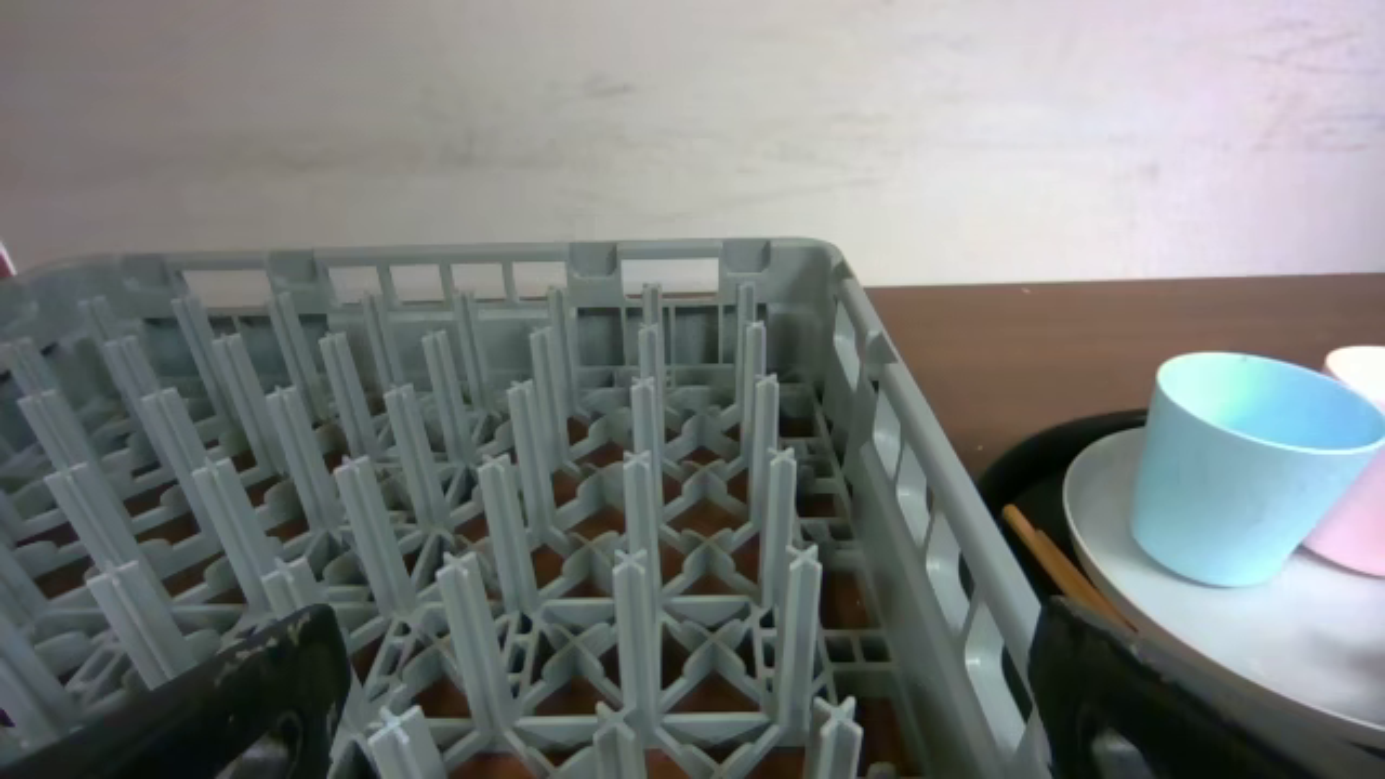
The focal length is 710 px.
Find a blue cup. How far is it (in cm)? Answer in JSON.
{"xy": [1243, 505], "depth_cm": 28.6}
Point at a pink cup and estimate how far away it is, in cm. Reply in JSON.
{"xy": [1349, 537], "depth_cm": 31.3}
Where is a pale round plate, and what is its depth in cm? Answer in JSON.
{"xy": [1282, 637], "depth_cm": 29.1}
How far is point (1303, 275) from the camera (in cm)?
63.6
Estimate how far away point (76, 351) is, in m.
0.42
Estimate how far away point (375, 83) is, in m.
0.54
